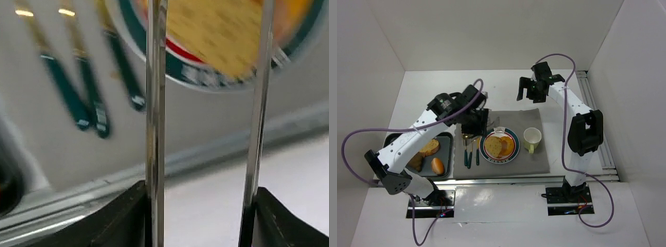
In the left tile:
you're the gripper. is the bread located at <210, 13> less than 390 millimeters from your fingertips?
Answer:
yes
